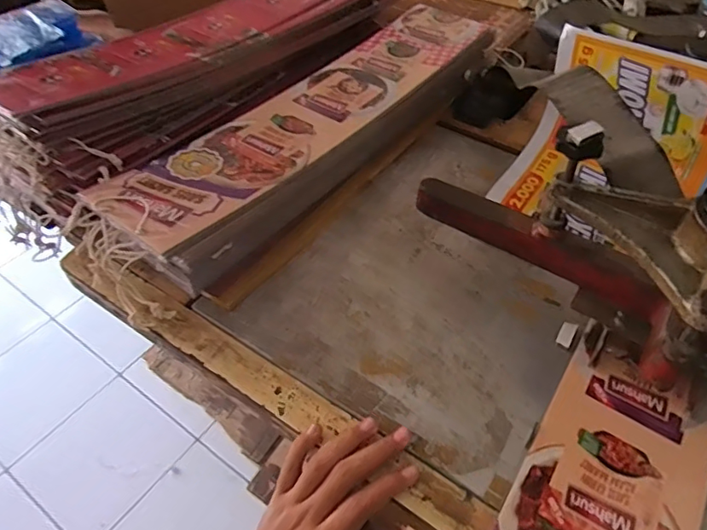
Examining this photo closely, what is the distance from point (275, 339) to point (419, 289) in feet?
0.48

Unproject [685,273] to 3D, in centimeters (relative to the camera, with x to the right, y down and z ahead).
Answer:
(22.6, 0.6, 34.6)

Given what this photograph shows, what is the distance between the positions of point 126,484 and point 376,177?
1102 mm

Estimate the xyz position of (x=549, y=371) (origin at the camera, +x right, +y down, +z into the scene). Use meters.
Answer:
(0.171, 0.092, 0.458)

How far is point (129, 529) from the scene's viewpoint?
1.29 metres

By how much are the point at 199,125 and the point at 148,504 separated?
1.03 meters

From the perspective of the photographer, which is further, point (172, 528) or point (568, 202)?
point (172, 528)

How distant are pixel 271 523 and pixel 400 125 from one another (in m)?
0.46

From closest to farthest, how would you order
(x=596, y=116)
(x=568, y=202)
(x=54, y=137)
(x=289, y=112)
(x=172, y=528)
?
(x=568, y=202)
(x=596, y=116)
(x=54, y=137)
(x=289, y=112)
(x=172, y=528)

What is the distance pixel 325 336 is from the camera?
49.0 centimetres

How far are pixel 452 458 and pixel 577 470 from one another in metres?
0.09

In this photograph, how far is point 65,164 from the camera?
531 millimetres

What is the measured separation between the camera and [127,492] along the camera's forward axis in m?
1.34

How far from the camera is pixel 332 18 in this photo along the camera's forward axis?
2.415 feet

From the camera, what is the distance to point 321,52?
0.74m

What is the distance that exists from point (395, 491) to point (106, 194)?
364mm

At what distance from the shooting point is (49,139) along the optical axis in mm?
523

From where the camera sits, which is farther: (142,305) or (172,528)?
(172,528)

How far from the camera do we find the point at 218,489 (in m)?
1.36

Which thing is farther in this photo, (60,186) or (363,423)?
(60,186)

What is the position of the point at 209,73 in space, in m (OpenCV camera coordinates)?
(-0.170, -0.229, 0.627)

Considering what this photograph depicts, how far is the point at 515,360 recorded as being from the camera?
0.47 metres

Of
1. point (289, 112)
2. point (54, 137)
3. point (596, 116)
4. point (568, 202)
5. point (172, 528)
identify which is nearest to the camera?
point (568, 202)
